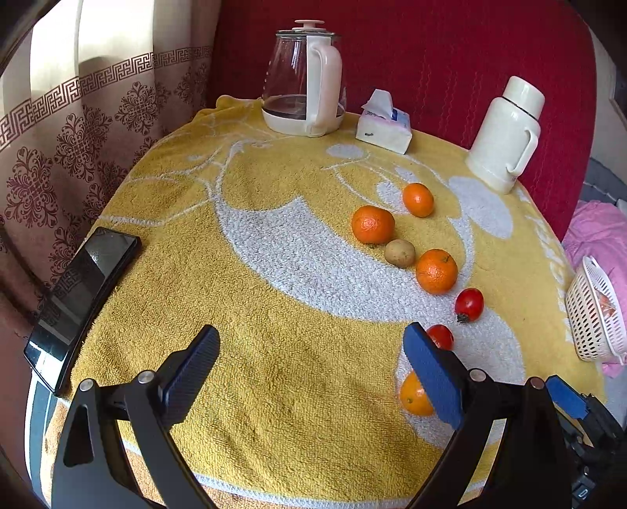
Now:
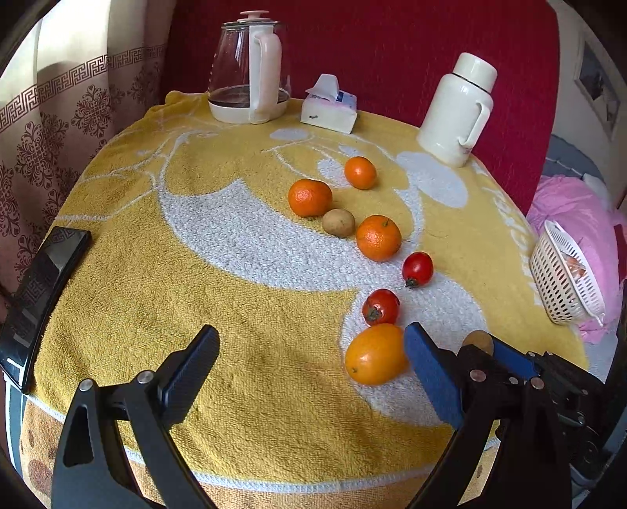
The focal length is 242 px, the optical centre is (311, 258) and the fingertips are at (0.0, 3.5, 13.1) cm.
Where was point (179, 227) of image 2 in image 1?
[239, 243]
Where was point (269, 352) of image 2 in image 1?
[330, 380]
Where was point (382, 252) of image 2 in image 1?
[440, 287]
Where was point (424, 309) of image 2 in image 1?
[471, 343]
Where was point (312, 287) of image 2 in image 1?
[373, 317]
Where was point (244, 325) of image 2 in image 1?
[307, 353]
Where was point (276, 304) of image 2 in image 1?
[339, 332]
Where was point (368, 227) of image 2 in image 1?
[429, 262]
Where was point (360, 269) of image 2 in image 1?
[417, 301]
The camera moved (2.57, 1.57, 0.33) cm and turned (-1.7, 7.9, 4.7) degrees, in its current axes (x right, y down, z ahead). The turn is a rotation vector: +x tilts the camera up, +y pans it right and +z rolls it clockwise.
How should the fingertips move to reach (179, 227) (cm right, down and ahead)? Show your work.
Match in image 1: (239, 243)
Lens distortion: too large to triangulate
Depth by eye ≈ 19.2 cm
Right of the camera ≈ -11.8 cm
Down from the camera ≈ -2.8 cm
From the fingertips = (right, down, depth) − fingertips = (-11.8, -2.8, 19.2) − (0.0, 3.5, 13.1) = (-11.8, -6.3, 6.1) cm
If I closed now, would that point be between the fingertips? no
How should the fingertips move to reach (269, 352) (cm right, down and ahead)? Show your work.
Match in image 1: (330, 380)
Lens distortion: too large to triangulate
Depth by eye ≈ 14.4 cm
Right of the camera ≈ -2.7 cm
Down from the camera ≈ 6.0 cm
From the fingertips = (right, down, depth) − fingertips = (-2.7, 6.0, 14.4) − (0.0, 3.5, 13.1) = (-2.7, 2.5, 1.3) cm
If I closed now, would that point be between the fingertips? no
